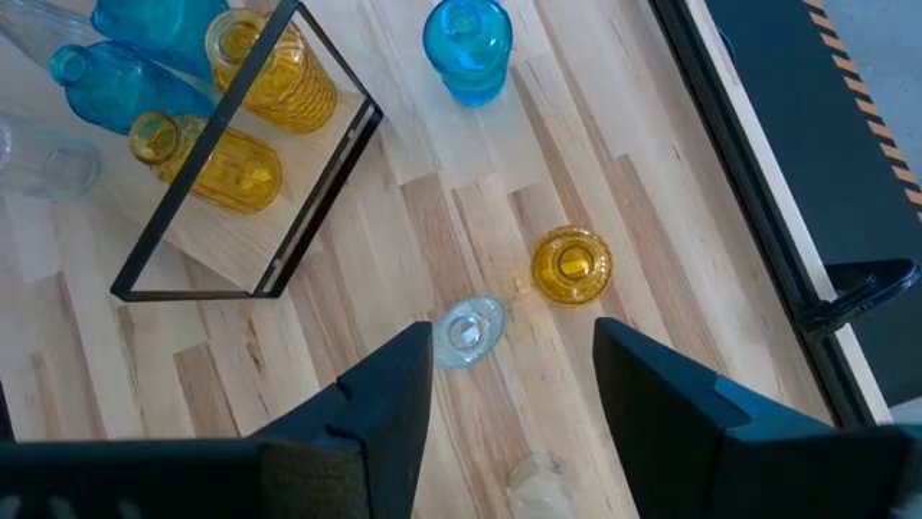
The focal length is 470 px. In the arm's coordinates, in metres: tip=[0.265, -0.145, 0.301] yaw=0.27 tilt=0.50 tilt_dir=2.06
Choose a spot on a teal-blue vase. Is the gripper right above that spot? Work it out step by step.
Teal-blue vase: pixel (120, 87)
Going straight down, the gripper lands at: (524, 323)
Gap right in the image ≈ -0.284 m
Gap up in the image ≈ 0.169 m
Image right, in the arm's axes = (cos(yaw), sin(yaw)) = (cos(0.27), sin(0.27)) = (0.964, 0.267)
Image up, in the arm's axes = (-sin(yaw), cos(yaw)) = (-0.267, 0.964)
Move = gap right × image right + gap up × image up = -0.284 × (0.964, 0.267) + 0.169 × (-0.267, 0.964) = (-0.319, 0.087) m
Goal = tip + move = (0.265, -0.145) + (-0.319, 0.087) = (-0.054, -0.058) m
Distance to move = √((-0.319)² + 0.087²) = 0.331 m
Lined up (within 0.02 m)? 0.331 ≥ 0.02, so no
